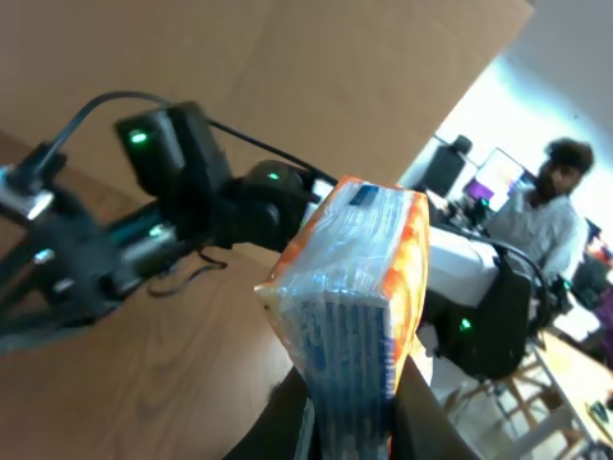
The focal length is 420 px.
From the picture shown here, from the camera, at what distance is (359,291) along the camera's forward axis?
66 mm

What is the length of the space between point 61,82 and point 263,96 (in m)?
0.388

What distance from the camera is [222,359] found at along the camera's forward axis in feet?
2.431

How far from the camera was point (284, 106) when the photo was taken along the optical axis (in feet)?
2.801

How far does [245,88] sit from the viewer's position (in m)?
0.843

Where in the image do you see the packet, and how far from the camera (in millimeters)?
(359,288), 67 millimeters

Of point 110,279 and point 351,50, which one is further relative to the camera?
point 351,50

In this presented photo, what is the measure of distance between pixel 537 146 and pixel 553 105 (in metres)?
0.445

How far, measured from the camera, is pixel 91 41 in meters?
0.817

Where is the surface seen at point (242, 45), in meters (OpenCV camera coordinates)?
(-0.121, -0.353, 0.808)

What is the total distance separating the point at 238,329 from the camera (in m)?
0.821

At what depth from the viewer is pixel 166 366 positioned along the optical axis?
2.196ft

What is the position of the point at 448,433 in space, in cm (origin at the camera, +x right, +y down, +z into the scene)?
(2.1, 3.0, 5.8)

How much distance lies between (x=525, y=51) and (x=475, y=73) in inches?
155.84

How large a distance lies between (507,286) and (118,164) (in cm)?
84.2

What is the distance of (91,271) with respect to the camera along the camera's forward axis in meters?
0.288

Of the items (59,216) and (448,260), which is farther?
(448,260)

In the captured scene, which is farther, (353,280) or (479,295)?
(479,295)
